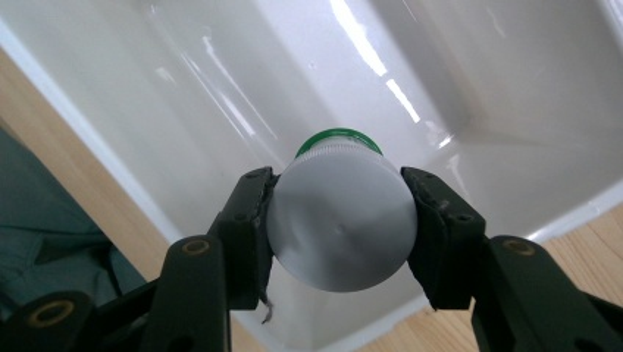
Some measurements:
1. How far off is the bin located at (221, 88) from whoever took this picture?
around 0.236m
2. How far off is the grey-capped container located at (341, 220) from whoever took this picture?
around 0.081m
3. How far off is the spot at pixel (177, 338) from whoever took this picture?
around 0.048m
